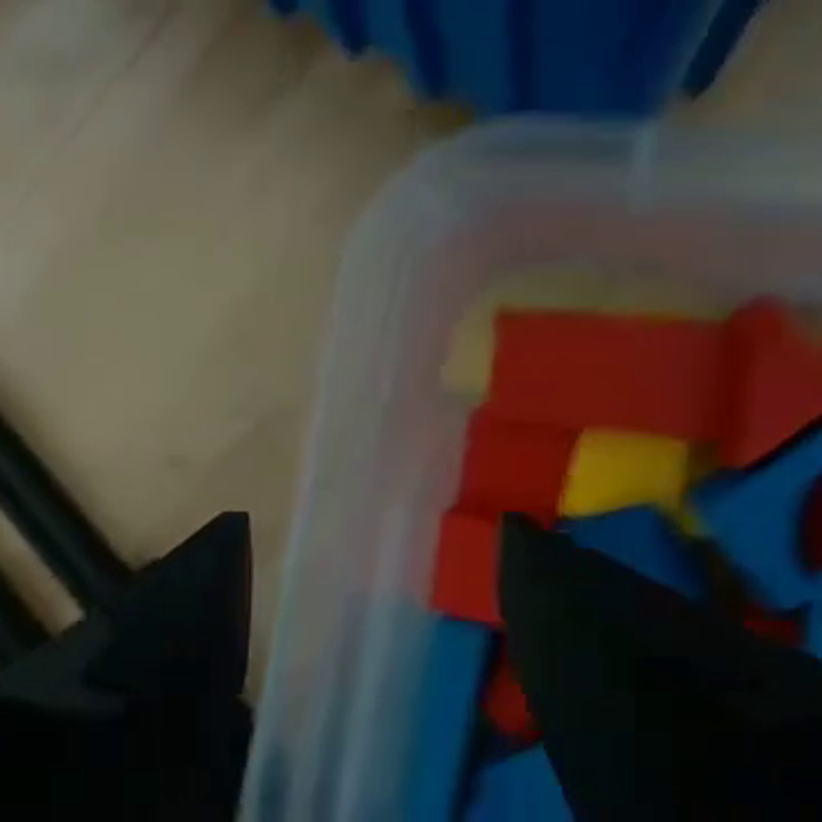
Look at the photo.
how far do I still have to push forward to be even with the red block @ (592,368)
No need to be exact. 86 mm
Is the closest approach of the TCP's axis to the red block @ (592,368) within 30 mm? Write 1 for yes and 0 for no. 0
